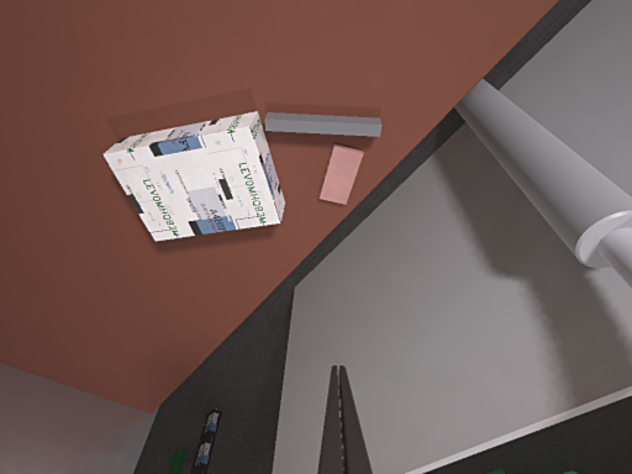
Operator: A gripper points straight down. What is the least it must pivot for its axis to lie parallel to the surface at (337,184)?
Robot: 90°
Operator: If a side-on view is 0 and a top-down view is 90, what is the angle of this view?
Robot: 52°
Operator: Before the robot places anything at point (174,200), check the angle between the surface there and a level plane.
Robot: 0°
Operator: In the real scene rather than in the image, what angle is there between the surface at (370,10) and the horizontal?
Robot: 0°
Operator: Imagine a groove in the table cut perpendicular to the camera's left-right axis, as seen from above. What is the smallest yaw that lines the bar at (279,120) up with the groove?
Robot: 89°
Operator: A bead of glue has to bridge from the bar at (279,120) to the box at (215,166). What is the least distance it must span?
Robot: 7 millimeters
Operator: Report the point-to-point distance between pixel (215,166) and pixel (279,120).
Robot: 81 millimeters
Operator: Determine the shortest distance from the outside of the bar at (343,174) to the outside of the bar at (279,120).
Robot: 19 millimeters
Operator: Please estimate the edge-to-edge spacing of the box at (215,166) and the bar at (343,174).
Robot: 44 millimeters
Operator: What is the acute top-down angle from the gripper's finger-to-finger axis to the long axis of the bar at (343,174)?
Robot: 78°
